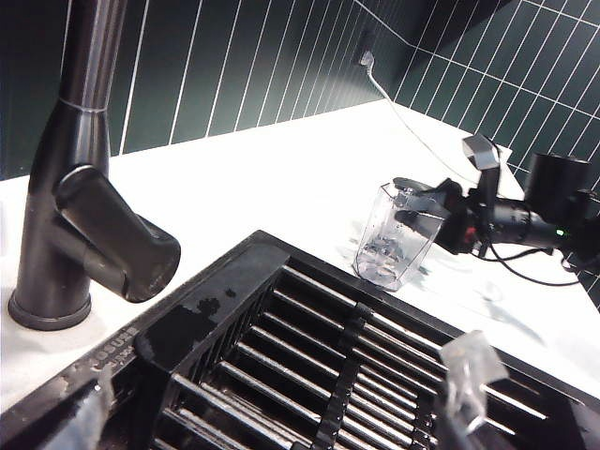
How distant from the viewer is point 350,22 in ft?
2.928

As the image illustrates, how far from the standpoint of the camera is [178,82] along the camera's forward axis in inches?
17.14

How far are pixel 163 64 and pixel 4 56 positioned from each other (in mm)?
159

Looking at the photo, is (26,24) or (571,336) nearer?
(26,24)

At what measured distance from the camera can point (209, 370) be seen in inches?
14.17

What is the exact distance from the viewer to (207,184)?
22.16 inches

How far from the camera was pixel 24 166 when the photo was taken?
0.309 m

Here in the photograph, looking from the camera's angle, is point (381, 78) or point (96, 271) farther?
point (381, 78)

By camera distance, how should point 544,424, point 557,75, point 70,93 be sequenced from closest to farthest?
point 70,93
point 544,424
point 557,75

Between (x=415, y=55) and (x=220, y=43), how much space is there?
5.180 ft

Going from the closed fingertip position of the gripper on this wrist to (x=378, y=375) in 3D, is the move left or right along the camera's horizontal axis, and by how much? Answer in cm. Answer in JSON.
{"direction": "right", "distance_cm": 8.1}

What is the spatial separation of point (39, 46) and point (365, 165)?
744 millimetres

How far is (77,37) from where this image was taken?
20.9 centimetres

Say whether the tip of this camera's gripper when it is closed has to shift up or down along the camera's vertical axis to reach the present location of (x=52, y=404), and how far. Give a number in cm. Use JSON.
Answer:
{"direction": "down", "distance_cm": 5.5}

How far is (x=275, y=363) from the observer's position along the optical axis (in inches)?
16.04

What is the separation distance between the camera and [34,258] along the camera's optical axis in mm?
248

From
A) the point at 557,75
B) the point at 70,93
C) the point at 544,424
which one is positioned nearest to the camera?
the point at 70,93

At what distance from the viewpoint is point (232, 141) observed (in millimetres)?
596

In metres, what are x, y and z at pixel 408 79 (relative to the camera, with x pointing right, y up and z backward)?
(0.442, 0.649, -1.886)

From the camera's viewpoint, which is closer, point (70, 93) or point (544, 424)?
point (70, 93)

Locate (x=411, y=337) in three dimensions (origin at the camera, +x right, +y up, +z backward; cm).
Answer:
(10.4, -11.3, -42.9)

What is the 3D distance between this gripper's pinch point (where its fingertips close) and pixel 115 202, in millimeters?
126

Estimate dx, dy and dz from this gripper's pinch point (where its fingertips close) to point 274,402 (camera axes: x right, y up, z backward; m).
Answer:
(-0.021, -0.117, -0.281)

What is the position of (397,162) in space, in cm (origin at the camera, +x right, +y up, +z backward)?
(23.4, 16.5, -110.8)

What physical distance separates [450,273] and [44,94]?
50.3cm

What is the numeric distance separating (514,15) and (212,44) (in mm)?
1662

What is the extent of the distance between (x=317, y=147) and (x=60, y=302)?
2.398 feet
